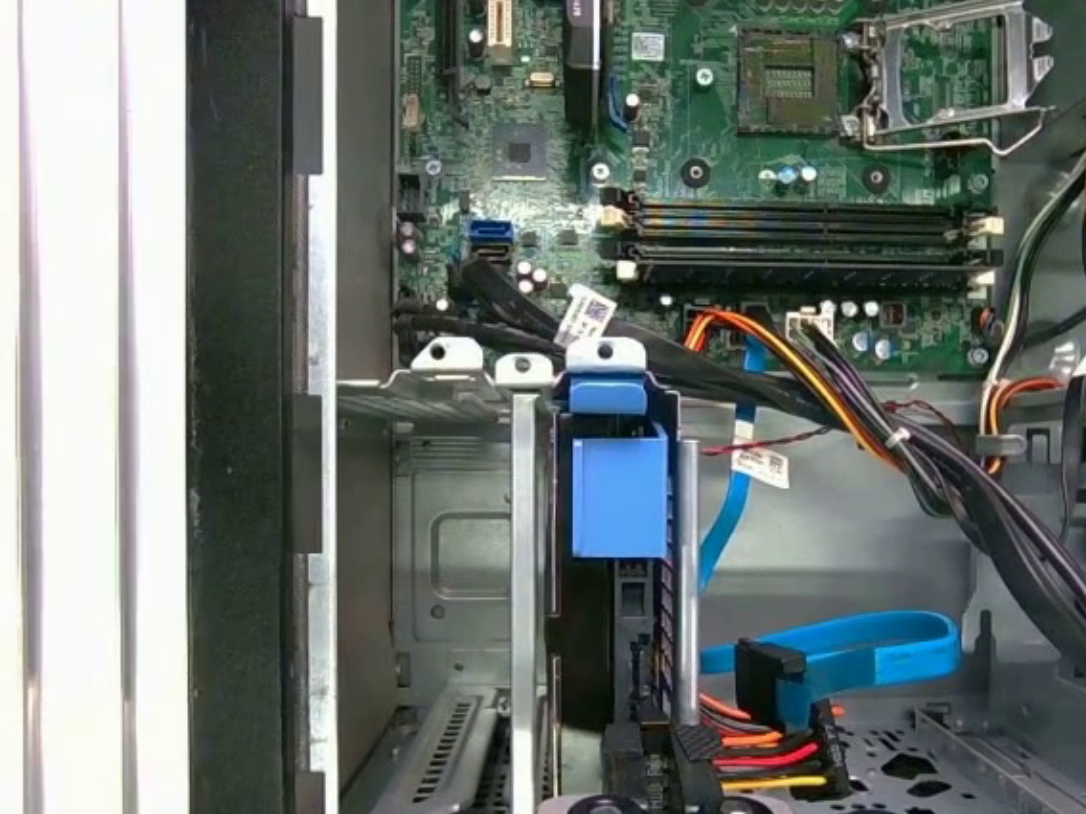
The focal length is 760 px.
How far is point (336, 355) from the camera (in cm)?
15.5
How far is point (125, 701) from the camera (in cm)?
31.8
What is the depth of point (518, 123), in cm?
30.5
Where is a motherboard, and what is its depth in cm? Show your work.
Location: (661, 156)
Edge pixels: (397, 187), (993, 187)
Size in the image = 993 - 397 = 596 px
Actual size ≈ 24.4 cm
Distance = focal length × actual size / size in the image = 760 × 24.4 / 596 = 31.1 cm
